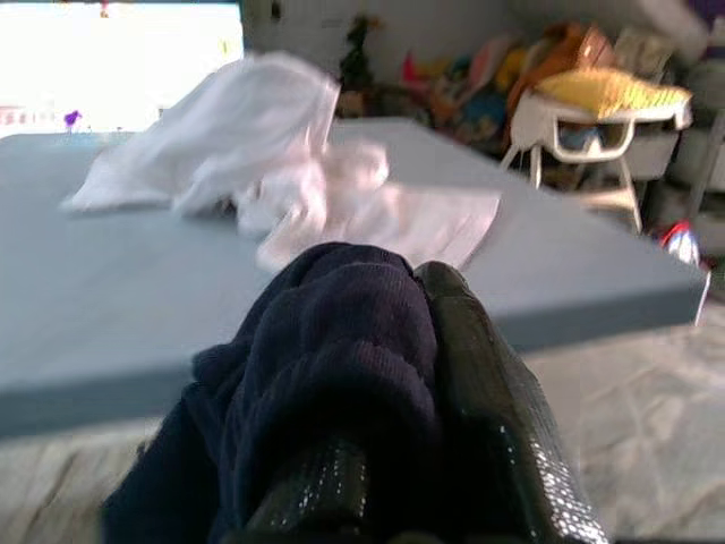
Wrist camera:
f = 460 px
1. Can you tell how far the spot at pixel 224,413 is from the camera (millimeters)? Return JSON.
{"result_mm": 95}
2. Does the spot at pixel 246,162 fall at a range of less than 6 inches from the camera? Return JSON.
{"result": false}
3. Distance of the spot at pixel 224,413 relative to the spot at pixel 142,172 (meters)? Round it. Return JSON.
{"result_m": 0.43}
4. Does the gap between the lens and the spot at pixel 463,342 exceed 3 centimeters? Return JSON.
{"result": true}
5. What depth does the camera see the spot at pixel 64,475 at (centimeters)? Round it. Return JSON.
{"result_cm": 109}
